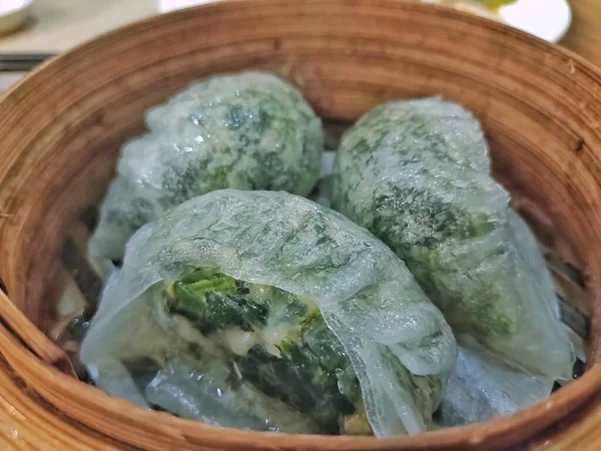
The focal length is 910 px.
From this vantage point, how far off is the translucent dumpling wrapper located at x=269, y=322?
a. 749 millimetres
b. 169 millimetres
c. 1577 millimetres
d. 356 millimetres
b.
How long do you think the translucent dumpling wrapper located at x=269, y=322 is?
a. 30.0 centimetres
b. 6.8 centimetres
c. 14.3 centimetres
b.
